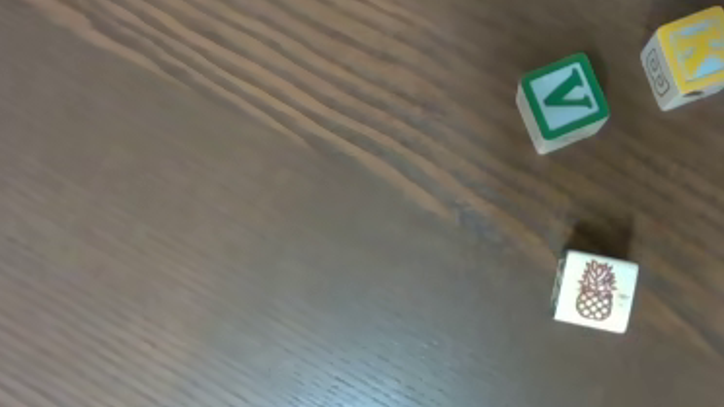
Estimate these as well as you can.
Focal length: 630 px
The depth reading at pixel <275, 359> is 12 in.
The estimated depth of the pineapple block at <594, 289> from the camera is 10 in.
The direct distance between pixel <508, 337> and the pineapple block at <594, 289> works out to 2 in.
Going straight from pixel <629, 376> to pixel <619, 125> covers 5 in.
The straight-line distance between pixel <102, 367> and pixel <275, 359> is 3 in.
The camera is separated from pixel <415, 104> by 12 in.
